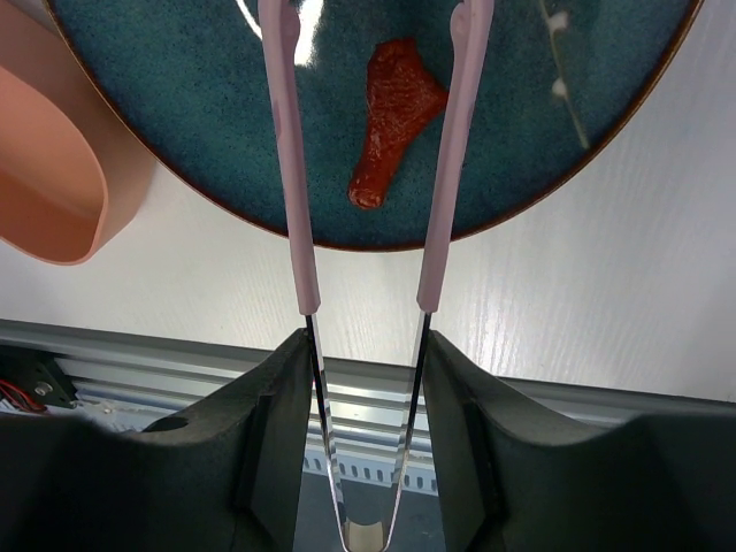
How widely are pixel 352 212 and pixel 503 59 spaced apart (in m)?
0.082

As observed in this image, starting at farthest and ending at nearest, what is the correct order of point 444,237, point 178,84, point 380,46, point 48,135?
point 48,135 → point 178,84 → point 380,46 → point 444,237

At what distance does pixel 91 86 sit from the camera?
0.614ft

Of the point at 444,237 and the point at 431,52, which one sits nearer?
the point at 444,237

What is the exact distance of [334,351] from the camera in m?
0.292

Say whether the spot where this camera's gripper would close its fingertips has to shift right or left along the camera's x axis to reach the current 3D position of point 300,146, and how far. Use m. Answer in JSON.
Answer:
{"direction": "left", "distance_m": 0.018}

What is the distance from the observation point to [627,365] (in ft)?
0.802

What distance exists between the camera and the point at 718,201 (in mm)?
180

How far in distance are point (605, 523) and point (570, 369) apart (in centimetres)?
23.5

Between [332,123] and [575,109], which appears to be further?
[332,123]

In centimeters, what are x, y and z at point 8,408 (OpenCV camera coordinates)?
(-38.4, 13.5, 46.9)

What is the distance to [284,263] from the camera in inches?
10.02

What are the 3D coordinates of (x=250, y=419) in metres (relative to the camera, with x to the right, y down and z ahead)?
(-0.021, 0.024, 0.078)

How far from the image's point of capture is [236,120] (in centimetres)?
18.8

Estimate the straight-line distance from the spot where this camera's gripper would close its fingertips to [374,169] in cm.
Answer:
7.2

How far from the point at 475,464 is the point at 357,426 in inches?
10.81

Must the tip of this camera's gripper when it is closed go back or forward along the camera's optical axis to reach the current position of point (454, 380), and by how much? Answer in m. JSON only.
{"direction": "back", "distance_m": 0.049}

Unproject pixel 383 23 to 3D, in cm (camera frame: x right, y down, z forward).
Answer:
(0.4, -9.2, 16.0)

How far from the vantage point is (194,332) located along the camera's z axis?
314 mm

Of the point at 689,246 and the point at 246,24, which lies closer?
the point at 246,24

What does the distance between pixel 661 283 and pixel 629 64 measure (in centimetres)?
11.4

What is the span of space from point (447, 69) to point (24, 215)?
233 millimetres

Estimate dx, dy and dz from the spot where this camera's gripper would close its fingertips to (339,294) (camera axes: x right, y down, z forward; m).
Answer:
(-0.017, -0.011, 0.110)

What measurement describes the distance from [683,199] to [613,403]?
13.4 cm

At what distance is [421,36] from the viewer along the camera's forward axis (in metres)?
0.159

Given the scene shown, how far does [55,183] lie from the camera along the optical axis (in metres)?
0.248

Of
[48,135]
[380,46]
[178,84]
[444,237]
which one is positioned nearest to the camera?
[444,237]
